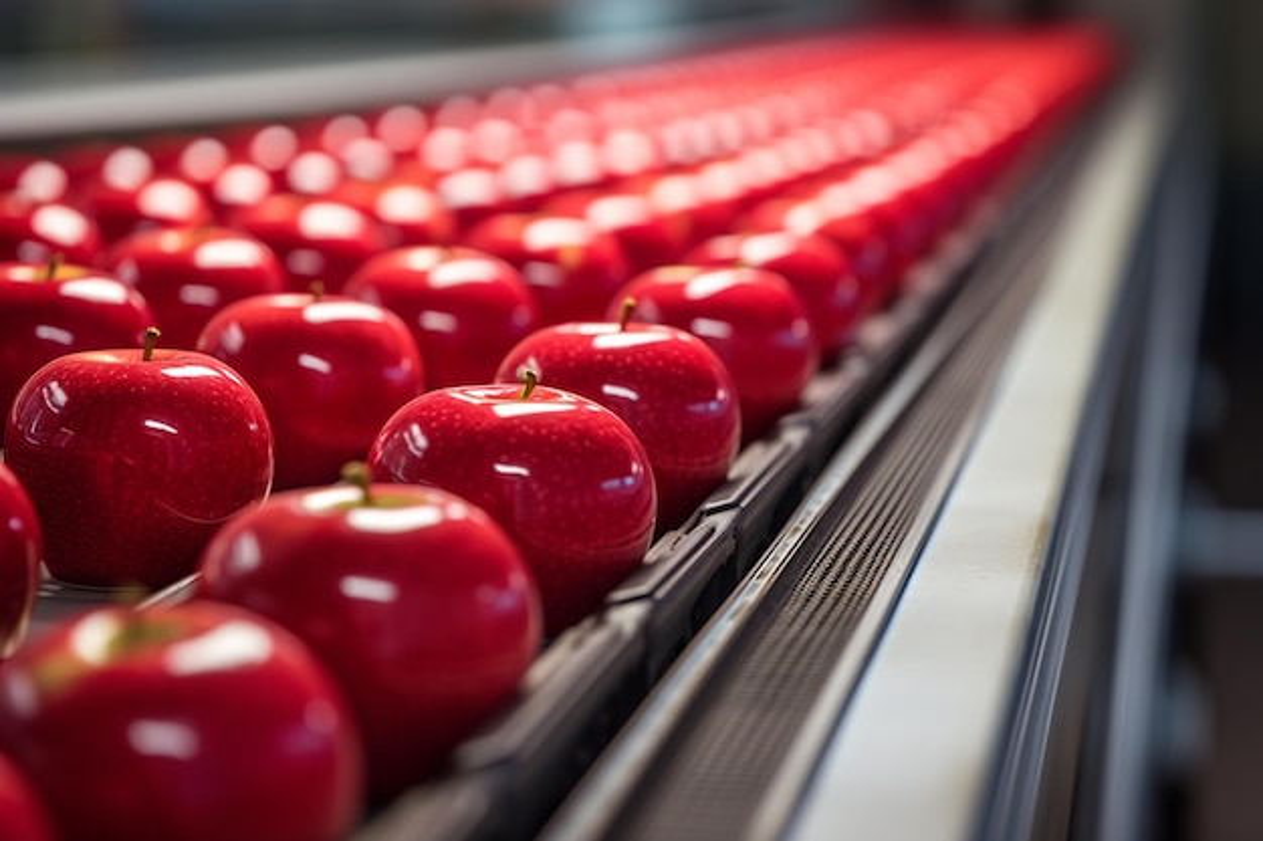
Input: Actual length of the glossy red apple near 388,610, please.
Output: It's 7.3 centimetres long.
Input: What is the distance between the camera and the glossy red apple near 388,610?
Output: 65.8 centimetres from the camera.
